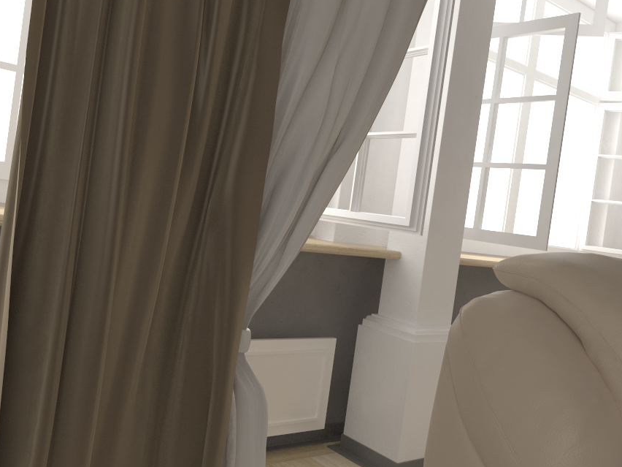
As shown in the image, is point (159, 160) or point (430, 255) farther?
point (430, 255)

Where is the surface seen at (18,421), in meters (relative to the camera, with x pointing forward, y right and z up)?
(1.16, -0.51, -0.33)

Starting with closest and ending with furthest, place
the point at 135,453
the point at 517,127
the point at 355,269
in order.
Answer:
1. the point at 135,453
2. the point at 355,269
3. the point at 517,127

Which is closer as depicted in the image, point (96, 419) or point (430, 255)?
point (96, 419)

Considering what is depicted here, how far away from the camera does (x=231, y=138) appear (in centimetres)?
135

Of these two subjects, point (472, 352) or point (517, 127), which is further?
point (517, 127)

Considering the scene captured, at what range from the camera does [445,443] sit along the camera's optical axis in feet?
4.18

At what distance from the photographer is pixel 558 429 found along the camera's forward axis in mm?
1091

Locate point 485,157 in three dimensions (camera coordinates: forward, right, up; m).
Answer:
(2.70, 0.74, 0.32)

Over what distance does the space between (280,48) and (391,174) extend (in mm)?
1396

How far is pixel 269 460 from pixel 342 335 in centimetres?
57

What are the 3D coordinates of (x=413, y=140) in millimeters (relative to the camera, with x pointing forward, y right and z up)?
(2446, 390, 353)

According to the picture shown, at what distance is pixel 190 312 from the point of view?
1.37 meters

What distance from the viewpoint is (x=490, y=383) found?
120cm

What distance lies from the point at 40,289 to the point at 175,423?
0.43m

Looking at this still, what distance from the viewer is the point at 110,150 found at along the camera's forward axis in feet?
3.79

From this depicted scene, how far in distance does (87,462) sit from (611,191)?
3524 millimetres

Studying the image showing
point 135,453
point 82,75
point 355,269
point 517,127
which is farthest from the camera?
point 517,127

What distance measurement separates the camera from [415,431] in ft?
7.71

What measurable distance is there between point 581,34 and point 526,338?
200 cm

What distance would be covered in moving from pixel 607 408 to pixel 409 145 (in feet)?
4.91

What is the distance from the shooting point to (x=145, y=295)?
4.15 ft

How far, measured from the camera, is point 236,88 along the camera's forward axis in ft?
4.61
